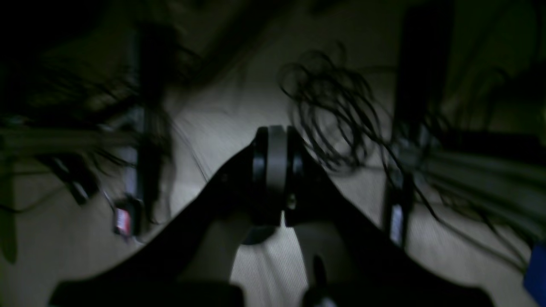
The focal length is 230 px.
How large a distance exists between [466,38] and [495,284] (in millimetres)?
309

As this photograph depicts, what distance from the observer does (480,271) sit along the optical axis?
29.1 cm

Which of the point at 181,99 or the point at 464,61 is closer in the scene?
the point at 464,61

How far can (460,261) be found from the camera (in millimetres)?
297

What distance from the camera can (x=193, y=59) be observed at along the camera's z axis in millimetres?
367

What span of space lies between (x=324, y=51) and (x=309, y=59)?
0.02 metres

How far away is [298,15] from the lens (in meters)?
0.32

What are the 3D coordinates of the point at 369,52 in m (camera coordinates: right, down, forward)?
(0.122, -0.137, 0.306)

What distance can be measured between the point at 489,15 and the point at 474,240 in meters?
0.27

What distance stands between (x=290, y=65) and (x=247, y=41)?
0.08 m

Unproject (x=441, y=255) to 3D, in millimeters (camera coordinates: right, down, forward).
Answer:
(216, 131, 302)

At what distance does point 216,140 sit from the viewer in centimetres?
37.6

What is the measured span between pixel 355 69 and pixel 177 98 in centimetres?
28.1

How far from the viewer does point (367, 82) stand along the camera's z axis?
12.22 inches

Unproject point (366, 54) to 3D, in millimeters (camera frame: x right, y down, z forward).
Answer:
(118, -135, 307)

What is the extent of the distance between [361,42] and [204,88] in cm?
24.0

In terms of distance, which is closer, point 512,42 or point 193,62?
point 512,42

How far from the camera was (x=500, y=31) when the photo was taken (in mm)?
264

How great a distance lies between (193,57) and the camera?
1.202 feet

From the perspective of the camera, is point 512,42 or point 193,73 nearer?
point 512,42

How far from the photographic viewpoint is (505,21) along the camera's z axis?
0.857ft
